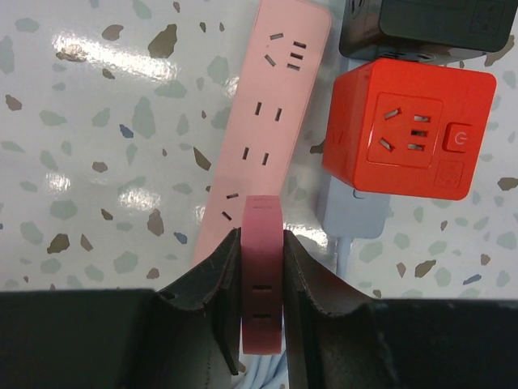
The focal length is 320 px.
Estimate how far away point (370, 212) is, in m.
0.216
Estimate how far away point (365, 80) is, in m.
0.142
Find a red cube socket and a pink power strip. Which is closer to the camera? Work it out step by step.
Red cube socket: pixel (407, 123), depth ≈ 14.2 cm
Pink power strip: pixel (286, 44), depth ≈ 18.4 cm
Depths: 14.2 < 18.4
Answer: red cube socket
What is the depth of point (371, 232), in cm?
22.0
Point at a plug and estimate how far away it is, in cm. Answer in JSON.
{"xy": [438, 32], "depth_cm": 13.3}
